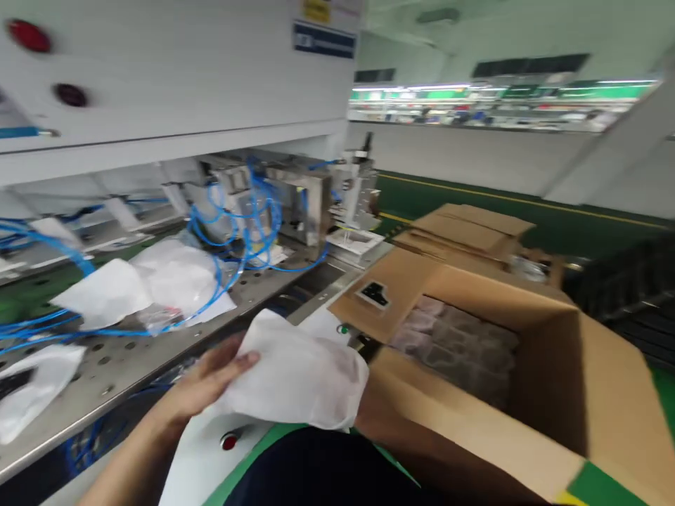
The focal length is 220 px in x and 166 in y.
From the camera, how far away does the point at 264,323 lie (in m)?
0.309

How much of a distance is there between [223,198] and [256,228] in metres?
0.134

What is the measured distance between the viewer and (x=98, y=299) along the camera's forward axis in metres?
0.479

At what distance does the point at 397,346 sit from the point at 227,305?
0.583 meters

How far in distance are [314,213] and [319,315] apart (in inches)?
14.14

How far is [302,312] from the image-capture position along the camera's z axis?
60.1 cm

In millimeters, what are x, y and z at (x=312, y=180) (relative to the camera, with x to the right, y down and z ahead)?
(-59, -215, 487)

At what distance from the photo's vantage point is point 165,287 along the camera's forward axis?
1.658 ft

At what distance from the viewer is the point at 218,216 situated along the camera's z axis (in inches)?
22.43

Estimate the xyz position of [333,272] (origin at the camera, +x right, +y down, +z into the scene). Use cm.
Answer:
(-1.9, 9.3, 81.5)

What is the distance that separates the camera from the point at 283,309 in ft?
2.663

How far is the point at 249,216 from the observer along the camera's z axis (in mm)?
560

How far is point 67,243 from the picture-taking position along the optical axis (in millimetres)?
442

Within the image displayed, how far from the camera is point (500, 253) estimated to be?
7.237 feet

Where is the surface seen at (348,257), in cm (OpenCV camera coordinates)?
(3.5, 2.1, 80.1)
